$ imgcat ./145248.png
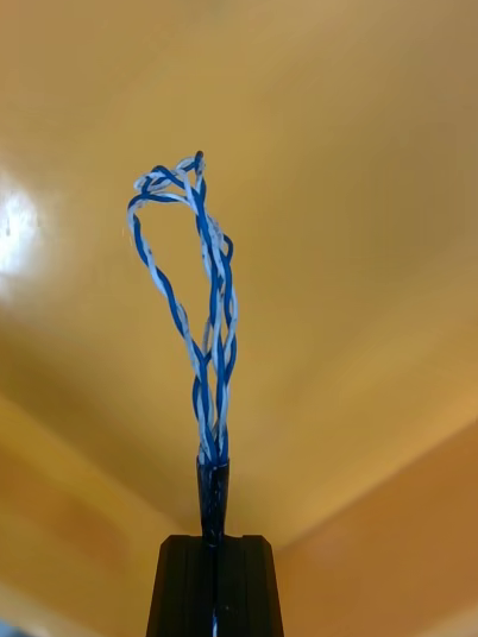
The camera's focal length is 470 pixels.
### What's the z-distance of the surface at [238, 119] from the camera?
Somewhere near 155 mm.

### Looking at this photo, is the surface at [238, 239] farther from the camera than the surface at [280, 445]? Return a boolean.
false

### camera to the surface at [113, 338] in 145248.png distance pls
Maybe 183 mm.

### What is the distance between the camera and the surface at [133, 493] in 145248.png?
Roughly 214 mm from the viewpoint.

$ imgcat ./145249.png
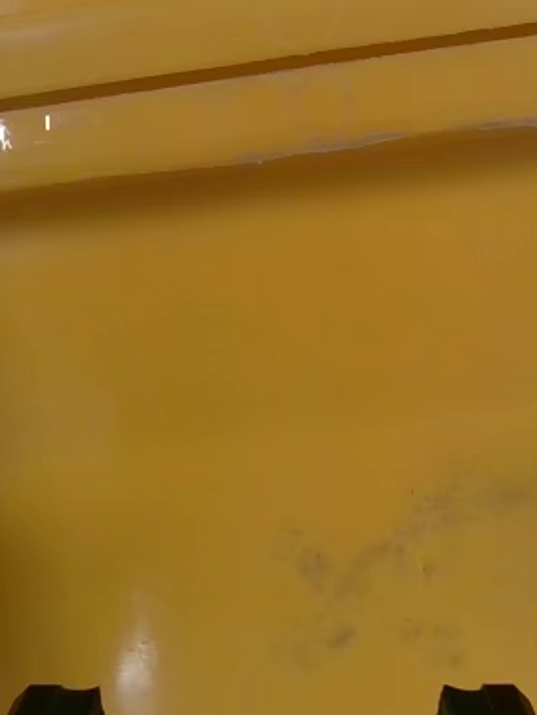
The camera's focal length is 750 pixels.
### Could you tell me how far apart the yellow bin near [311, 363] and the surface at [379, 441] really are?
About 33 mm apart.

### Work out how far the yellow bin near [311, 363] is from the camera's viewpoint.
Depth: 227 mm.

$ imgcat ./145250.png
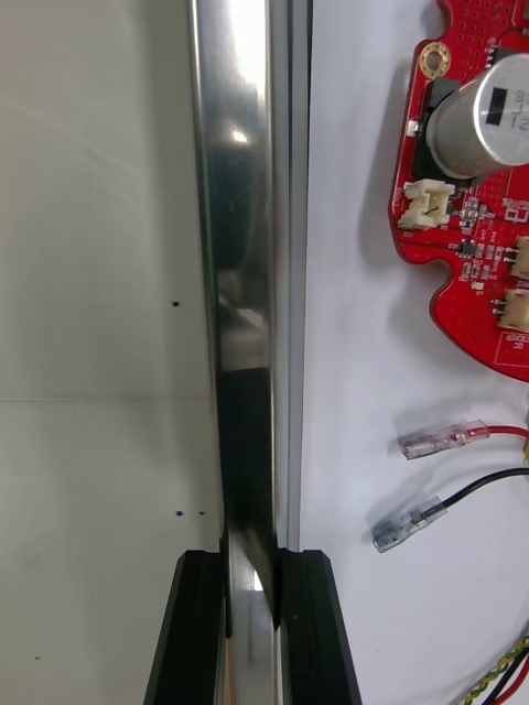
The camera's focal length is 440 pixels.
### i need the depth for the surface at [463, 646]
It's 184 mm away.

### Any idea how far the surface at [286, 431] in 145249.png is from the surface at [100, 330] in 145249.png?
They're about 65 mm apart.

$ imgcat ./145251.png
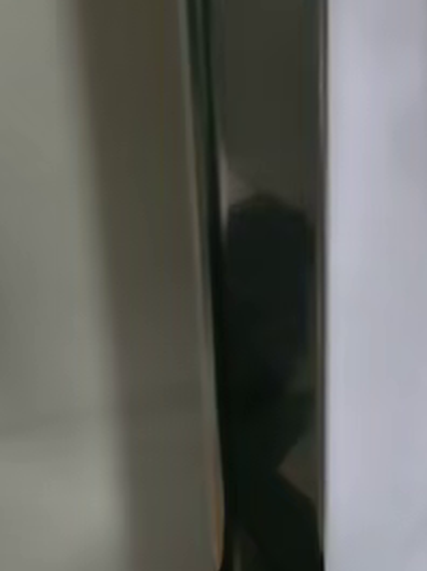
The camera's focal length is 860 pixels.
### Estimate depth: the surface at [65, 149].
Depth: 98 mm.

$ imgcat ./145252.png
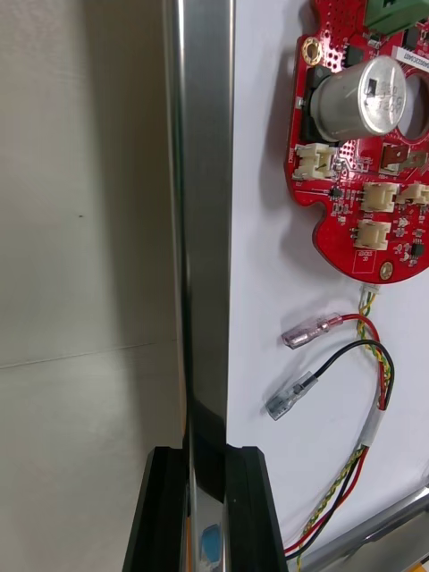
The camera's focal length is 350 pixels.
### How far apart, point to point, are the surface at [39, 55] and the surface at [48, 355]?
It's about 78 mm.

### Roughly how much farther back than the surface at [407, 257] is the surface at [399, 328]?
That's about 33 mm.

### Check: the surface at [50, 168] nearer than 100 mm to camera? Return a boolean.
true

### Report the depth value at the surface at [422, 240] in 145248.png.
Depth: 177 mm.

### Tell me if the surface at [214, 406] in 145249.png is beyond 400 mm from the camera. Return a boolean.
false

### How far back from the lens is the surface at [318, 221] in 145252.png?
It's about 124 mm away.

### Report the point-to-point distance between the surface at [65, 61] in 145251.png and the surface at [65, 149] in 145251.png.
roughly 10 mm

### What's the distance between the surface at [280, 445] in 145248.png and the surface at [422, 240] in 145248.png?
~105 mm

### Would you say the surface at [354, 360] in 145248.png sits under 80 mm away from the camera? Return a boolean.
false

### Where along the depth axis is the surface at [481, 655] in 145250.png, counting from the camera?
Close to 187 mm.

